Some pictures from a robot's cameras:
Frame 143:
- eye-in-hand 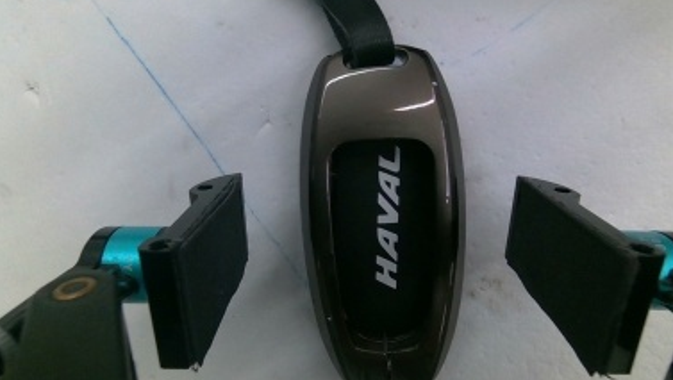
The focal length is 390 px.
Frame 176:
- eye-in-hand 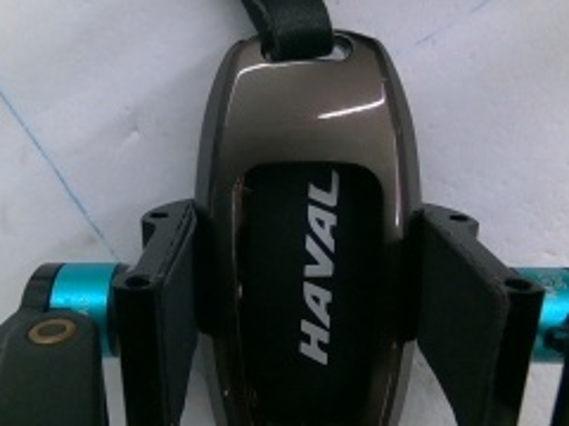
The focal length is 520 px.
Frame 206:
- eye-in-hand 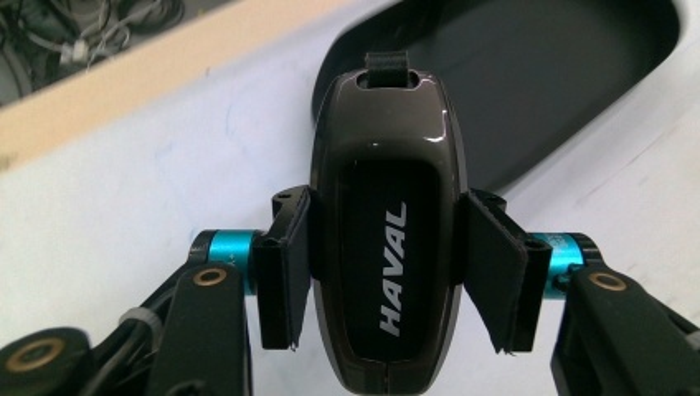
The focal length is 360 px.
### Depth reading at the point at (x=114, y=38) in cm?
117.7

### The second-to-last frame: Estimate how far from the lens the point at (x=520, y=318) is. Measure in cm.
6.5

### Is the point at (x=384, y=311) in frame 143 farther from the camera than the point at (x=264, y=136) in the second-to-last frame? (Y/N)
Y

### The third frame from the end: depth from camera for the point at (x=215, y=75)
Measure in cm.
11.5

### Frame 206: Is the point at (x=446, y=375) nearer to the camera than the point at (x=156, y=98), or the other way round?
point at (x=446, y=375)

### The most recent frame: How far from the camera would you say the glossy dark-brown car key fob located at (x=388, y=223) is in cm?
8.3

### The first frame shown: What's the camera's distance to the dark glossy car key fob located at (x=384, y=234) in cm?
9.9

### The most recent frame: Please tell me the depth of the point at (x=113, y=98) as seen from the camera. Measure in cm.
29.1

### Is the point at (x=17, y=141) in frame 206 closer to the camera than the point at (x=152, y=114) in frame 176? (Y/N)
N

